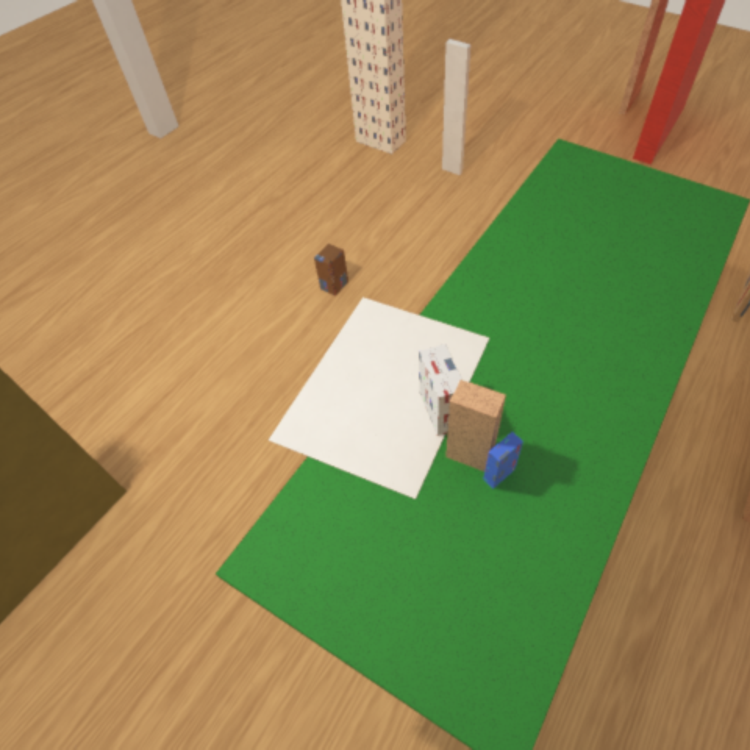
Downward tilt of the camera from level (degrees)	54 degrees
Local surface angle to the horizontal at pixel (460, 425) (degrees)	90 degrees
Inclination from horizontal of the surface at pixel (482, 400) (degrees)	0 degrees
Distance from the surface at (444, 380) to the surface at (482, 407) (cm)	13.2 centimeters
